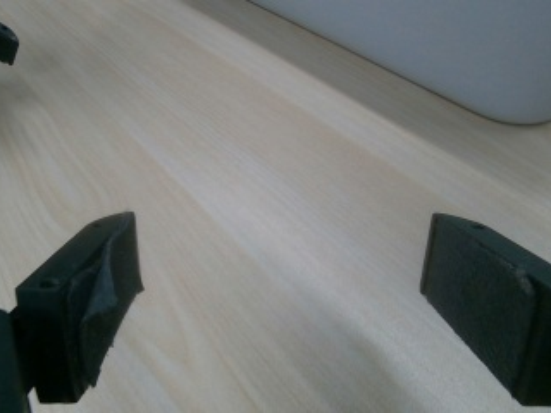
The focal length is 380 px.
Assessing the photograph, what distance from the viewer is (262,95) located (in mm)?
223

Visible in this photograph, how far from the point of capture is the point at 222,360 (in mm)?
143

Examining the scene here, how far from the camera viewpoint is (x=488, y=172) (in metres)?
0.179

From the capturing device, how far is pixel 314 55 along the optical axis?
23.8cm

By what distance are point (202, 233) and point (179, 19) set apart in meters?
0.191

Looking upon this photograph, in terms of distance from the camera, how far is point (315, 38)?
24.8 centimetres

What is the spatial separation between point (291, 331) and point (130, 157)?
0.433ft

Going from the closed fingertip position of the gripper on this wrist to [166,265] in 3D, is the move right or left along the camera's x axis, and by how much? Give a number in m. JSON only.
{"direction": "left", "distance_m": 0.050}

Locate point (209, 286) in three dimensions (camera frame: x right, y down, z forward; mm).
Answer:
(-29, 35, 160)

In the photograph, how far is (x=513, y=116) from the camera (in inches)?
7.24

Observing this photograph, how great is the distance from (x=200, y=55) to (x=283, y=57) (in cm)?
5.7

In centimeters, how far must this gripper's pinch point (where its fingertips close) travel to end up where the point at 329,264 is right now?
5.7

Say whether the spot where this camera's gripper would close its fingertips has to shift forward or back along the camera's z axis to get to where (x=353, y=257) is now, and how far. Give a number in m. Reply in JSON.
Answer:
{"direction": "forward", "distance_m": 0.050}

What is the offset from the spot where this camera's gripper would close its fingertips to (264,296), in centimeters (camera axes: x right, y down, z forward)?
(-0.5, 3.1, 4.3)

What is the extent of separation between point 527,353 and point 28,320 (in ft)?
0.285

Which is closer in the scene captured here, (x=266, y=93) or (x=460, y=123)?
(x=460, y=123)

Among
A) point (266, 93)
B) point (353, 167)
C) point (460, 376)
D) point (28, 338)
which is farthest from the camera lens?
point (266, 93)

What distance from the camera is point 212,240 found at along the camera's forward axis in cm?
17.3

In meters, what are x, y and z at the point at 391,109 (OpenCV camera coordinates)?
(0.062, -0.052, 0.207)

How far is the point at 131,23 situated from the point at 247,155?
6.88 inches

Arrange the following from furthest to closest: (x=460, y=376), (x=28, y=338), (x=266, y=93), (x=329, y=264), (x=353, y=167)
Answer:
(x=266, y=93) > (x=353, y=167) > (x=329, y=264) > (x=460, y=376) > (x=28, y=338)

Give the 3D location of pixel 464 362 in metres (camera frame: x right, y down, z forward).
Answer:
(0.066, 0.055, 0.137)

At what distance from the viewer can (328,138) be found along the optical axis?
20.0 cm

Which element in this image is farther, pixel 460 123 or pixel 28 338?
pixel 460 123

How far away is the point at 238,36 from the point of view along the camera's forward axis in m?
0.258

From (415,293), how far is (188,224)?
104 mm
